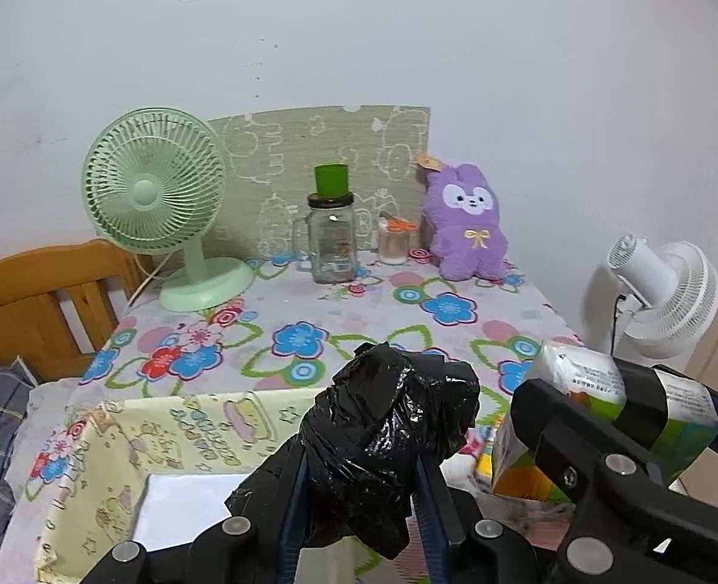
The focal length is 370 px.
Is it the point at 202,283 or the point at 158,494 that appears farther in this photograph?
the point at 202,283

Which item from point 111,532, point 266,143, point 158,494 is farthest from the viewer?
point 266,143

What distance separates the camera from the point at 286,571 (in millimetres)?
61

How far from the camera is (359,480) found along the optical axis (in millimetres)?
93

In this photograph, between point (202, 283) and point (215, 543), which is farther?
point (202, 283)

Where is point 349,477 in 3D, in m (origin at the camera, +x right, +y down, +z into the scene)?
(-0.003, 0.051, 0.094)

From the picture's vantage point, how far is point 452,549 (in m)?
0.059

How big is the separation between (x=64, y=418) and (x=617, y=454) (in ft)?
1.725

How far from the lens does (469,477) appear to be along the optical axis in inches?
10.16

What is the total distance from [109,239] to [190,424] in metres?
0.371

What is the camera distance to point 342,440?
0.101 metres

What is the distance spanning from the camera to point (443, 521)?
0.224 feet

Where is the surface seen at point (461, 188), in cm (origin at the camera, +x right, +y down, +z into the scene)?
(17.8, -18.7, 62.3)

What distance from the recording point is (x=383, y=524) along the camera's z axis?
87 mm

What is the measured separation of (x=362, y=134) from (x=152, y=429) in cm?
57.7

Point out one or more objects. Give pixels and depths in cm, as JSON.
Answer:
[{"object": "yellow cartoon-print fabric box", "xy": [113, 471], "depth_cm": 22.2}]

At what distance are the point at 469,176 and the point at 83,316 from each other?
87.9 cm

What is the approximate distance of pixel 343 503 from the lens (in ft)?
0.298
